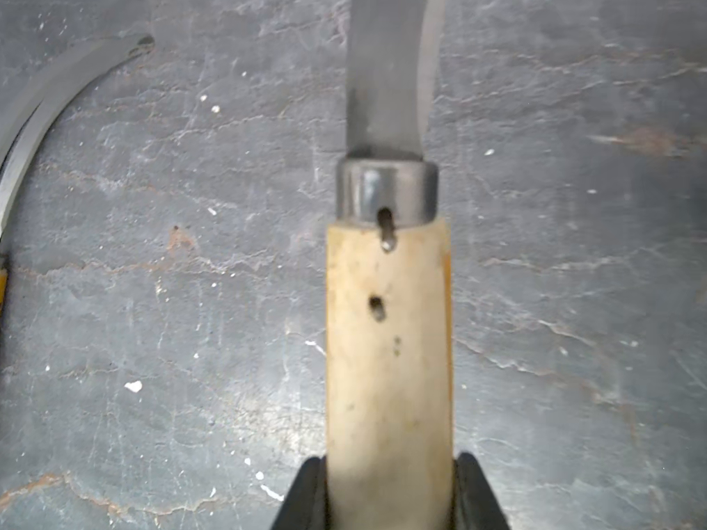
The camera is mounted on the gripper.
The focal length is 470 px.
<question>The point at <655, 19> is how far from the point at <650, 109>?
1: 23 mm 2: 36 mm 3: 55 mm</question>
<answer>2</answer>
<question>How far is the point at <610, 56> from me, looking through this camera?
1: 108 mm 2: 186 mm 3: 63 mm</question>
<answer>2</answer>
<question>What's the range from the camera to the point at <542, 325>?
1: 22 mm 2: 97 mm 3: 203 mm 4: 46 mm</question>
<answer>3</answer>
